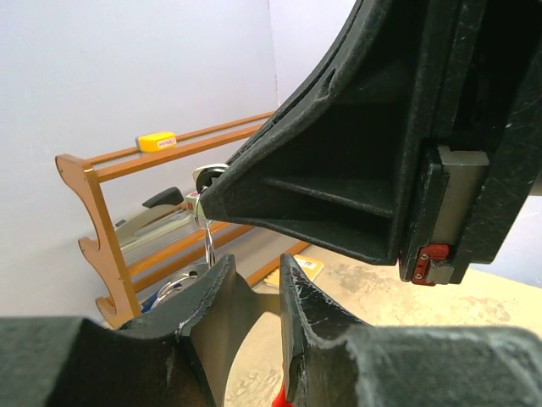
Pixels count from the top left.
Q: What's the distance between the gripper's fingertips and the wooden rack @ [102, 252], in cm? Return JSON.
A: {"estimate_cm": 36.1}
